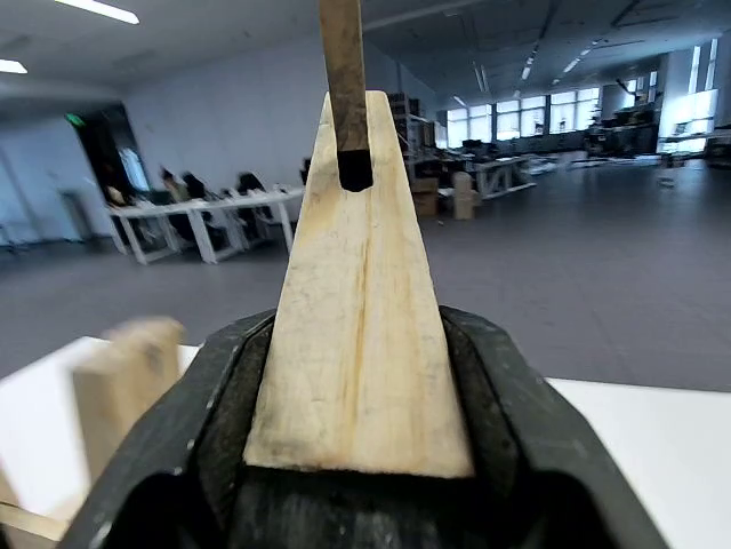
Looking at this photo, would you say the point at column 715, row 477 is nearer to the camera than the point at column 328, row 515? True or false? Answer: False.
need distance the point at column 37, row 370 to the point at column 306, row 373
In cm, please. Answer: 81.3 cm.
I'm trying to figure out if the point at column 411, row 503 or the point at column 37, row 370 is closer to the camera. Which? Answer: The point at column 411, row 503.
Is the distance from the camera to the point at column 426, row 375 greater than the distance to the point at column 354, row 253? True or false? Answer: False.
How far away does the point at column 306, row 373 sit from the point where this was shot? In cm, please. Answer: 7.5 cm.
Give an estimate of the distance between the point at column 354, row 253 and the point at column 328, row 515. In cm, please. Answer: 6.2 cm.
